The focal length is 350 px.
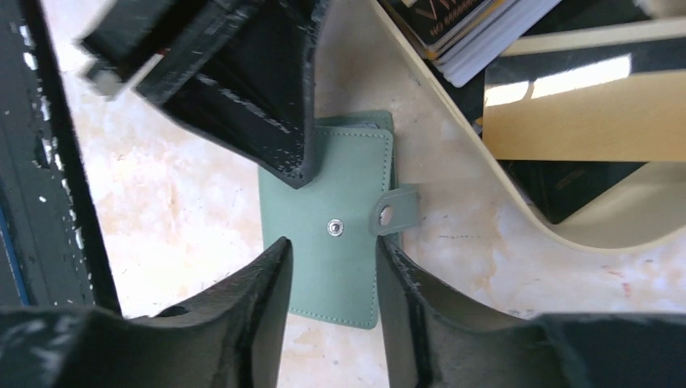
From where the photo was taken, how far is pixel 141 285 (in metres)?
0.245

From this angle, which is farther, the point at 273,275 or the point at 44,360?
the point at 273,275

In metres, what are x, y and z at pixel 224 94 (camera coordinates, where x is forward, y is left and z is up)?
(0.136, 0.046, 0.040)

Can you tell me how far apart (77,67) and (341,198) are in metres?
0.201

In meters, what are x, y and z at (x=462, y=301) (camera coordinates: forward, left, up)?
(0.084, -0.029, -0.025)

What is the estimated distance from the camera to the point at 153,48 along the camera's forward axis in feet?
0.351

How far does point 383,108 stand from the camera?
0.191m

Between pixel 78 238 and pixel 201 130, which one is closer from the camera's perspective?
pixel 201 130

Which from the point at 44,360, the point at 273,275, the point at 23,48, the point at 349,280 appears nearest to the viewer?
the point at 44,360

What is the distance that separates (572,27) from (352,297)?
164mm

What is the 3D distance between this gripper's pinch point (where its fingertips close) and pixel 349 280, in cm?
4.5

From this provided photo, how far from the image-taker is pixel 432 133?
18.7 cm

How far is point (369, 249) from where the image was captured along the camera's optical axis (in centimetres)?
18.2

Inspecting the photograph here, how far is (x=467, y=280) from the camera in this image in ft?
0.643

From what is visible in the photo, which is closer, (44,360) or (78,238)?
(44,360)

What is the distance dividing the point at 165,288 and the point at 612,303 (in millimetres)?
272

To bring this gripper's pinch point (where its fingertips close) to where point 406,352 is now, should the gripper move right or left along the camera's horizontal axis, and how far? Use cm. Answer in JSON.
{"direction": "right", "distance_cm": 1.8}

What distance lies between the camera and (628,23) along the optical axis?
14.8 centimetres

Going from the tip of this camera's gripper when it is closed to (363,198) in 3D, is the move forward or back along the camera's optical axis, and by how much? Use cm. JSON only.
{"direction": "forward", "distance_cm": 3.1}

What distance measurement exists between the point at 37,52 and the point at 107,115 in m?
0.067

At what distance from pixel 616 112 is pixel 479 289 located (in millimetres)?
108

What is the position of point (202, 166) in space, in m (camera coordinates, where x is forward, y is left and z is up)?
(0.220, 0.089, 0.019)

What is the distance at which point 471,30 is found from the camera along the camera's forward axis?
15.2 centimetres

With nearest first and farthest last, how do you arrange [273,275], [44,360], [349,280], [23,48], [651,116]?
[44,360], [273,275], [651,116], [349,280], [23,48]

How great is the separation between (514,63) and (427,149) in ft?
0.187

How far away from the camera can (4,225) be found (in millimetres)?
256

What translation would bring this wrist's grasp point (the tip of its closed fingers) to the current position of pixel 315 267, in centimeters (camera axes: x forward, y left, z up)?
(4.1, 1.1, -1.8)
